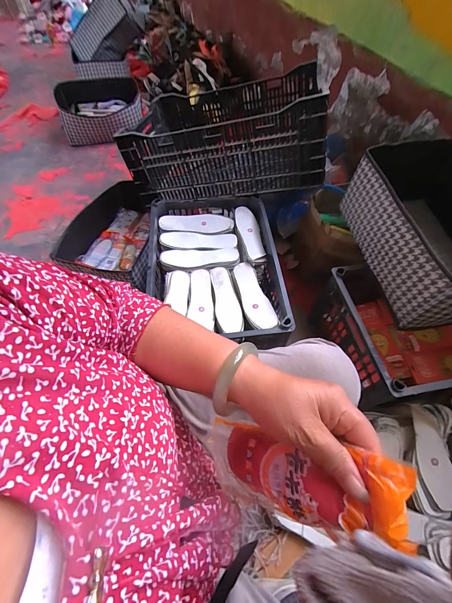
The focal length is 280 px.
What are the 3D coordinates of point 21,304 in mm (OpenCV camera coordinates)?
(-145, 2, 196)

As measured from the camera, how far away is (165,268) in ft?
2.641

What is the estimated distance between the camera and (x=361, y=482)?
7.90 inches

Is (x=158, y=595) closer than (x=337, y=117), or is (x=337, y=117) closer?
(x=158, y=595)

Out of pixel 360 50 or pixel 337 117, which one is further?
pixel 337 117

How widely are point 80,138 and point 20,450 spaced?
1997 millimetres

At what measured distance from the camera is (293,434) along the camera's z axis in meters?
0.213

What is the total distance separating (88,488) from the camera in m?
0.173

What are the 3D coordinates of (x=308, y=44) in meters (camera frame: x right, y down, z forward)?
(0.347, -1.078, 1.154)

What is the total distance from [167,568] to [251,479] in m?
0.099

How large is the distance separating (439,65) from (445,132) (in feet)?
0.582

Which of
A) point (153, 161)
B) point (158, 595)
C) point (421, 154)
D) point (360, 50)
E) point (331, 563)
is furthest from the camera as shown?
point (360, 50)

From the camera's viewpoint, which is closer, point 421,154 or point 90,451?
point 90,451

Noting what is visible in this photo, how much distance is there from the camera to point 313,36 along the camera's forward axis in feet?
3.618

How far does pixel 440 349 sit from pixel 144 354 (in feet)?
2.942

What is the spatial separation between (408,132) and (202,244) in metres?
0.767

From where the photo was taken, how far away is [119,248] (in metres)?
1.054

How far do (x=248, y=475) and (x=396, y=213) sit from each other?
605 millimetres

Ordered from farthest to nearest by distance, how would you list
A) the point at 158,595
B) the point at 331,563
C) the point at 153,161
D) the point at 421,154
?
the point at 153,161
the point at 421,154
the point at 158,595
the point at 331,563

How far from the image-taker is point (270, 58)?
4.601 ft

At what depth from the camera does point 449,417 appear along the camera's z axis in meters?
0.644

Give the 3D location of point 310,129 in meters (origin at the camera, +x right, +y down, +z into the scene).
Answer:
(0.217, -0.445, 0.711)

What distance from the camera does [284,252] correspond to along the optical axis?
110.0cm
